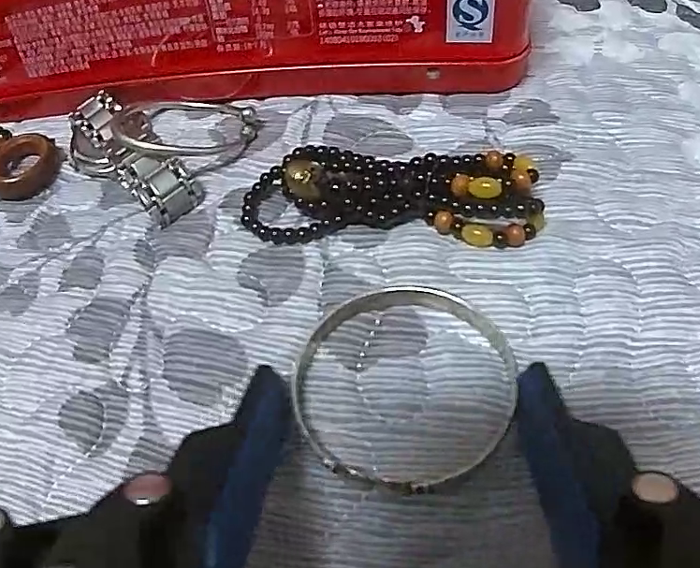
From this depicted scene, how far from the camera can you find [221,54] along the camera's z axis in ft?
0.590

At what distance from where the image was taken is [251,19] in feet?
0.552

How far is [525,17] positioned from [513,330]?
0.340 feet

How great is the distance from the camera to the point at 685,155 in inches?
6.26

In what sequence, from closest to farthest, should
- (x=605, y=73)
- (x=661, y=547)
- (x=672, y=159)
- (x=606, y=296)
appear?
1. (x=661, y=547)
2. (x=606, y=296)
3. (x=672, y=159)
4. (x=605, y=73)

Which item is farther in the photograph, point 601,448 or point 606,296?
point 606,296

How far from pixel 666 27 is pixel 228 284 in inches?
8.22

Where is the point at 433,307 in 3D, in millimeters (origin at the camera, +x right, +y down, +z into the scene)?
(20, 6, 139)

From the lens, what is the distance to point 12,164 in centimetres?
18.5

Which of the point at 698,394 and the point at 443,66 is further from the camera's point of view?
the point at 443,66

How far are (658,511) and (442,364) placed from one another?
68 millimetres

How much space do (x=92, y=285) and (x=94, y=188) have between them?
0.135ft

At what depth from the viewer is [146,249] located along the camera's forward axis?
0.158 metres

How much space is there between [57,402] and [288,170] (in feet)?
0.285

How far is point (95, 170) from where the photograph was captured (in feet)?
0.594

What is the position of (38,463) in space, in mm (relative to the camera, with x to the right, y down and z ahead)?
(-77, 45, 122)

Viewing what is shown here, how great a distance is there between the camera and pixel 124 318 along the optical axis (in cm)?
14.5

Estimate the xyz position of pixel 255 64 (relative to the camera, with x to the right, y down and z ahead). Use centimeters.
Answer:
(-3.3, -7.3, 18.3)

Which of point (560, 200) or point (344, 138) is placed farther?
point (344, 138)

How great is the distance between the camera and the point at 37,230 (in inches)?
6.60

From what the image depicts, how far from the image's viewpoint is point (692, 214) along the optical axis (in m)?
0.145

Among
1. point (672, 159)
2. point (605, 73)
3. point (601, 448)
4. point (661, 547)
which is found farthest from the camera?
point (605, 73)

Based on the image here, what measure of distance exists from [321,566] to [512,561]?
0.123ft
